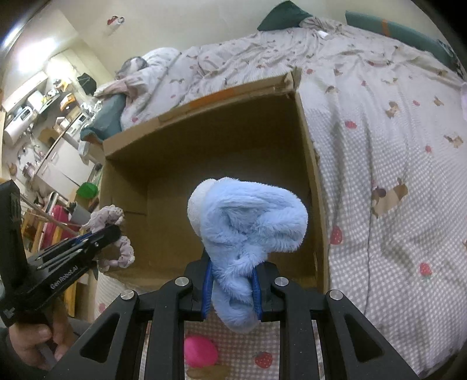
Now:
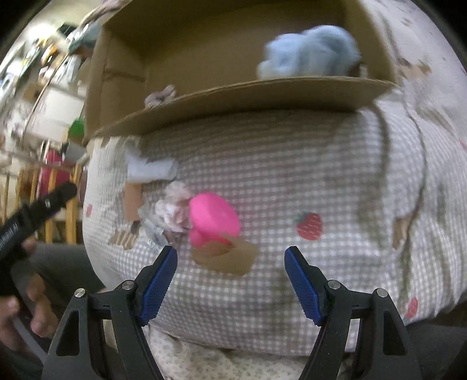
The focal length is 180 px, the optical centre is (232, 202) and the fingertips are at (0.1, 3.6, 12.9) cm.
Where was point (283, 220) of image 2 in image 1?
[246, 355]
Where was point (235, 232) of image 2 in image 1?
[213, 361]
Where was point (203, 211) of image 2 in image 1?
[192, 349]
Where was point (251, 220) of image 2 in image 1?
[225, 352]
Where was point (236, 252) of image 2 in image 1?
[213, 375]
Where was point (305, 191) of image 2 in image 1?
[261, 340]
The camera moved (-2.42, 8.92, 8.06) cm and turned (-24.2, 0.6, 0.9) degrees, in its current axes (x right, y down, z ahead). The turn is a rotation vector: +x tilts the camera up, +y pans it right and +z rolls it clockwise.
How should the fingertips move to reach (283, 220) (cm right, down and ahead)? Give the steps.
Match in image 1: (246, 355)
Lens distortion: too large to triangulate
Depth ≈ 14.3 cm
Right of the camera ≈ 4.2 cm
Down from the camera ≈ 1.4 cm
Offset = (right, down, depth) - fingertips = (4.2, 1.4, 14.3) - (0.1, 3.6, 12.9) = (4.1, -2.2, 1.4) cm
Between the fingers? no
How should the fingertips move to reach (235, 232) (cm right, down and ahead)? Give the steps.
Match in image 1: (213, 361)
Lens distortion: too large to triangulate
Depth ≈ 13.6 cm
Right of the camera = (x - centre x) · depth / focal length = (235 - 232) · 13.6 / 180 = 0.2 cm
Down from the camera = (y - centre y) · depth / focal length = (232 - 202) · 13.6 / 180 = 2.3 cm
Offset = (right, down, depth) - fingertips = (0.2, 2.3, 13.6) - (0.1, 3.6, 12.9) = (0.1, -1.3, 0.7) cm
Between the fingers? maybe
